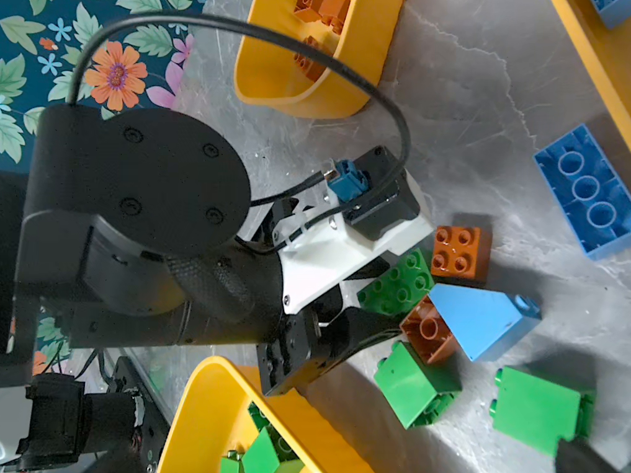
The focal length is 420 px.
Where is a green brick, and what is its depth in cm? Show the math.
Position in the image: (418, 387)
Endpoints: (383, 360), (444, 411)
Apparent size = sqrt((444 - 383)**2 + (411 - 360)**2) = 80 px
True size ~ 5.1 cm
Depth = focal length * true size / apparent size = 420 * 5.1 / 80 = 26.8 cm
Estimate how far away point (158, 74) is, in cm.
76.0
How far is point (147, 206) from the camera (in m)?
0.14
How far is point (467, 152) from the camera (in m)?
0.30
